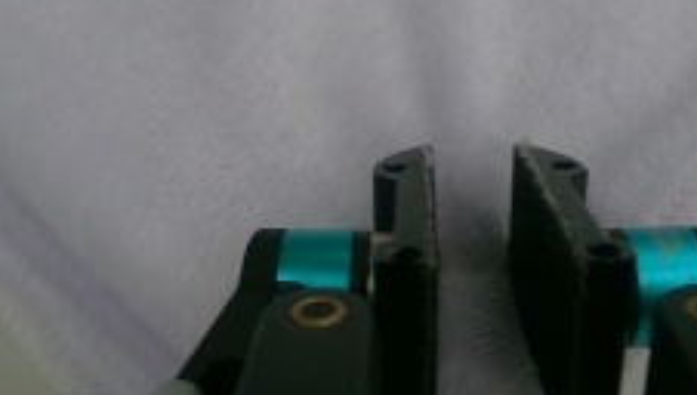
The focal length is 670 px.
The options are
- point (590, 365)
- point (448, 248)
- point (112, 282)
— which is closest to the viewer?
point (590, 365)

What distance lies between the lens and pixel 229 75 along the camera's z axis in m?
0.139

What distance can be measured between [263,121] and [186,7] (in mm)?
35

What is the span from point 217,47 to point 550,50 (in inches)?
2.70

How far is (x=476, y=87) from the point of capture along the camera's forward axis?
0.130 metres

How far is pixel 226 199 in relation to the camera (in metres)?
0.127

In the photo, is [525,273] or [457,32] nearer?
[525,273]

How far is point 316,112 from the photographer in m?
0.133

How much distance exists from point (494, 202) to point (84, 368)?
67 mm

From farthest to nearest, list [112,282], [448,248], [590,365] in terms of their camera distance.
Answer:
[112,282]
[448,248]
[590,365]

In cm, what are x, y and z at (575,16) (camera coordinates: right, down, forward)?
(4.7, -3.7, 13.5)

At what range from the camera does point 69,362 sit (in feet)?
0.343

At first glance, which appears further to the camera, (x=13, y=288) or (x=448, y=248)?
(x=13, y=288)

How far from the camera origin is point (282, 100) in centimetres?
13.5

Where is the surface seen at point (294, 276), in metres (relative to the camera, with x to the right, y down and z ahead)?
(-0.006, 0.009, 0.082)

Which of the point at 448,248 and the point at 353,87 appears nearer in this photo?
the point at 448,248

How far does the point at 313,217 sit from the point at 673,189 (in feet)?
0.208

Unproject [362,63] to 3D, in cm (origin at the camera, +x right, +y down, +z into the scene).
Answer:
(0.3, -2.7, 13.6)

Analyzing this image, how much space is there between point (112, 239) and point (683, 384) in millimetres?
101

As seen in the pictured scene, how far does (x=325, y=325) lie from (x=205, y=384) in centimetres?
1.4

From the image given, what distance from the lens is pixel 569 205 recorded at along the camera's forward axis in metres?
0.080

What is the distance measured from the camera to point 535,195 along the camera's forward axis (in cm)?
8.6

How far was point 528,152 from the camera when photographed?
95 mm
